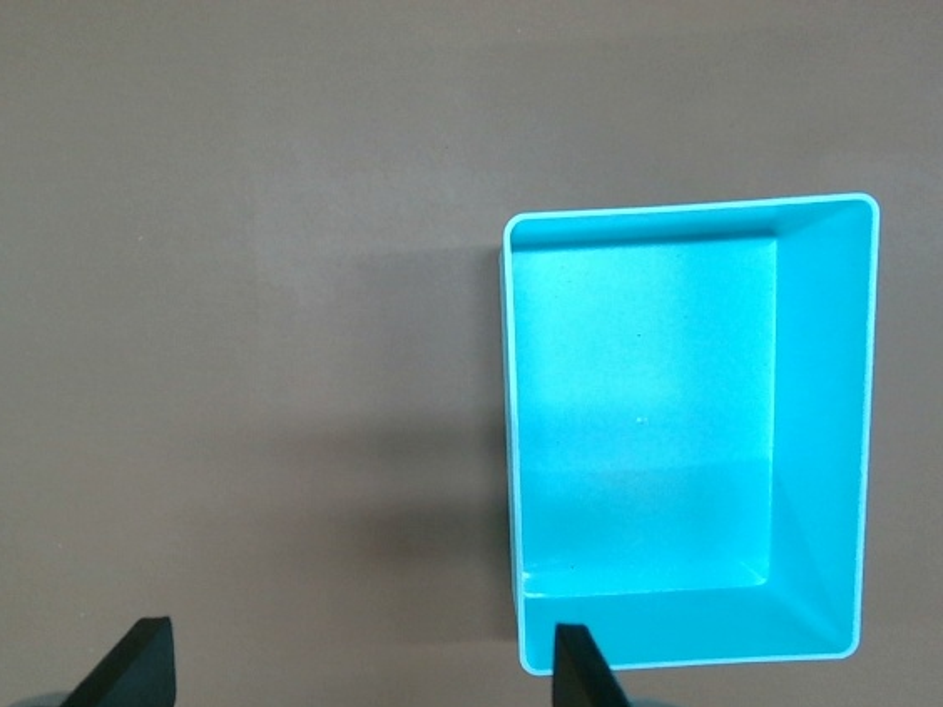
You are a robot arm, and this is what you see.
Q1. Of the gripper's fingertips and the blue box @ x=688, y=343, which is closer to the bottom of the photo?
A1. the gripper's fingertips

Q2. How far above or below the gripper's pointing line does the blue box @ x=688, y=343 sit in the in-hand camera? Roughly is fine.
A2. 3 inches up

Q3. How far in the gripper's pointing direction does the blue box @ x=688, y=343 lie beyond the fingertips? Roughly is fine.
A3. 14 inches

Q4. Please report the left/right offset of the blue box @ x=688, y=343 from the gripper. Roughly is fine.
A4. 9 inches right

